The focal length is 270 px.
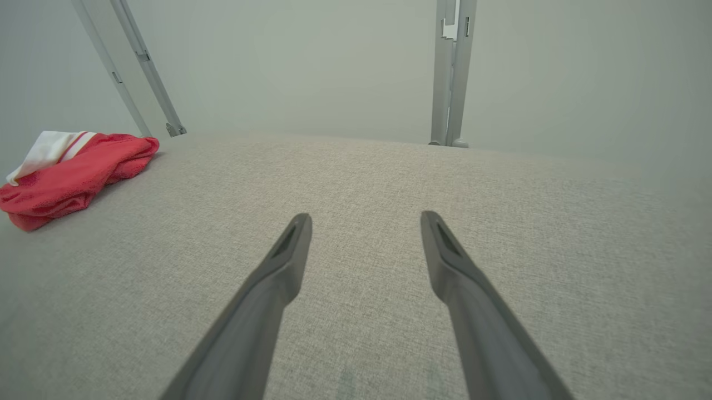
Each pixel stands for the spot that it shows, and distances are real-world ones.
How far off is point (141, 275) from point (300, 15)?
2.172ft

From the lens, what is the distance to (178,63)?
893 mm

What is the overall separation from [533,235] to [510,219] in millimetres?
24

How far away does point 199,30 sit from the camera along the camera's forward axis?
79.0 cm

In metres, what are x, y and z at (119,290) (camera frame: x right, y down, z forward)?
(-0.205, 0.079, 0.232)

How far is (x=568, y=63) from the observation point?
0.512m

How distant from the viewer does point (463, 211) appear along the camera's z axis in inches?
10.11

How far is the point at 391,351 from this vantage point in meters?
0.165

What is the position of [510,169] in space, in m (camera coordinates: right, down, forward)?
(0.182, -0.034, 0.319)

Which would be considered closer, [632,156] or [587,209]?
[587,209]

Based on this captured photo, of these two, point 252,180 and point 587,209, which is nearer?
point 587,209

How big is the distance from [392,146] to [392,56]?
32.8 cm

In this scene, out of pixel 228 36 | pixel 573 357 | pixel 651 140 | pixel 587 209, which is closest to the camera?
pixel 573 357

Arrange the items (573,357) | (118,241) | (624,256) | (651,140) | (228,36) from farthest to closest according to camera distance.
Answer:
(228,36) > (651,140) > (118,241) > (624,256) > (573,357)

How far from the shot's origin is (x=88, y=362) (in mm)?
187

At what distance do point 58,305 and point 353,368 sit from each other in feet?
0.895

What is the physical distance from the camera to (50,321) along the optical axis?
8.65 inches

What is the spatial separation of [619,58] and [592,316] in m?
0.564

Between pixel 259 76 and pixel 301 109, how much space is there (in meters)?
0.158

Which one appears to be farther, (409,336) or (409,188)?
(409,188)

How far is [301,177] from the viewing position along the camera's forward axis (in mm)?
342

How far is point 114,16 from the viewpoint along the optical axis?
833 millimetres

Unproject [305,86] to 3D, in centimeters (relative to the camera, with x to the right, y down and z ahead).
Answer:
(-13.8, -31.2, 76.1)
